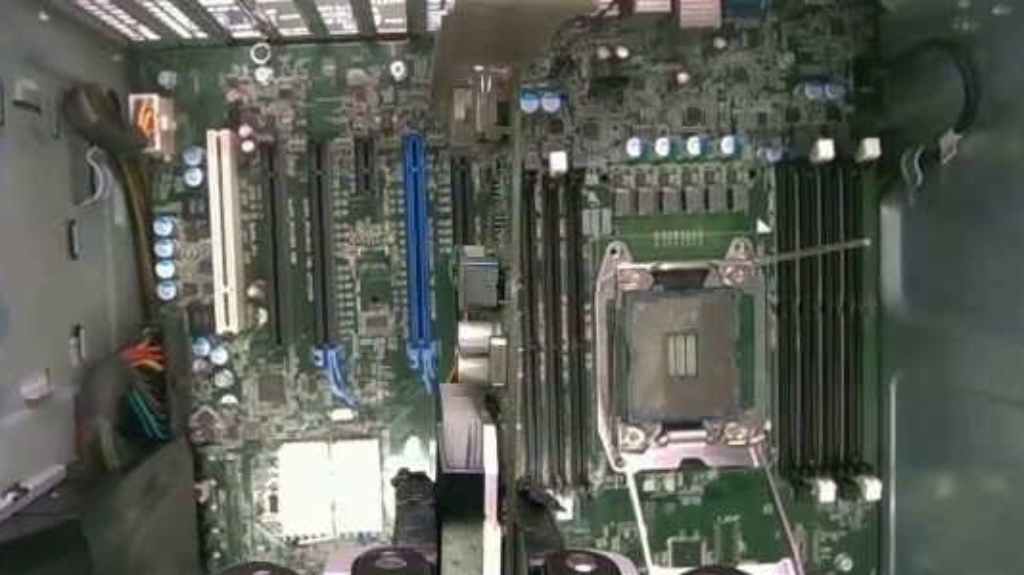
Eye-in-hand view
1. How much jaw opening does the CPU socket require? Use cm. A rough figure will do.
8 cm
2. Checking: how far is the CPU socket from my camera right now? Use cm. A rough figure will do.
33 cm
